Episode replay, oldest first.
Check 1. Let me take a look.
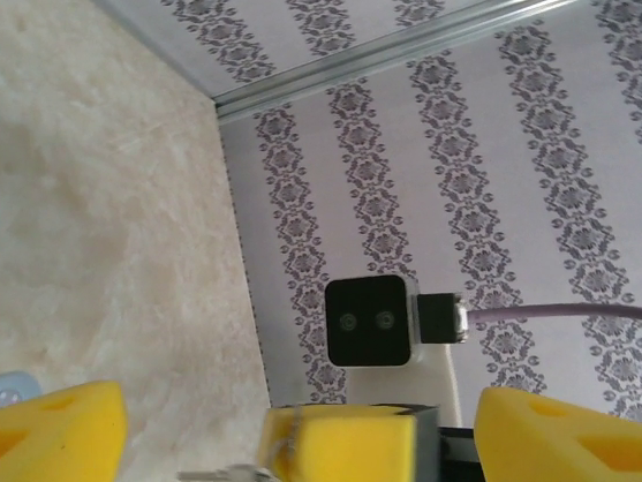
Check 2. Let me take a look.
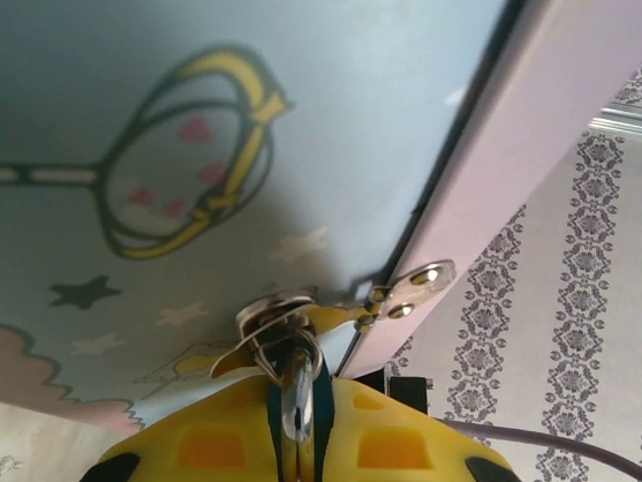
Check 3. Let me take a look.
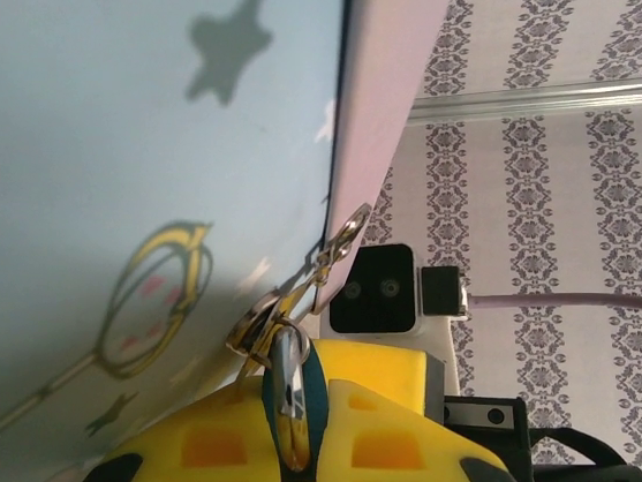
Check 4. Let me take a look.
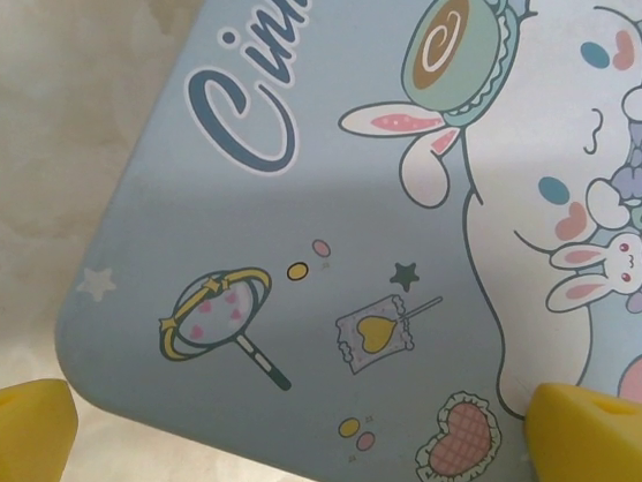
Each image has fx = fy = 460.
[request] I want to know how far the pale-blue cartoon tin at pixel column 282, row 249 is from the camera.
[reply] approximately 8.8 centimeters
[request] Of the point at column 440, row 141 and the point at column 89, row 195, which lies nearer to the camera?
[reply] the point at column 440, row 141
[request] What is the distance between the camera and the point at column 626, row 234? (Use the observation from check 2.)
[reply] approximately 71.1 centimeters
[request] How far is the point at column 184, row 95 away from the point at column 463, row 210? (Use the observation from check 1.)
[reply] approximately 43.5 centimeters
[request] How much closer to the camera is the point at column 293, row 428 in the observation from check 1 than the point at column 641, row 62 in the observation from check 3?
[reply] 62.2 centimeters
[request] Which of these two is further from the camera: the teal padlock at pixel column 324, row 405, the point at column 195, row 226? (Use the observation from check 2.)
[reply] the teal padlock at pixel column 324, row 405
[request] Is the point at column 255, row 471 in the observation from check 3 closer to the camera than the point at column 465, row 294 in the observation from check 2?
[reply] yes
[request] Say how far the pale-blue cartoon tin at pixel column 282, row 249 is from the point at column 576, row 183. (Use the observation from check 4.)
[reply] approximately 6.5 centimeters
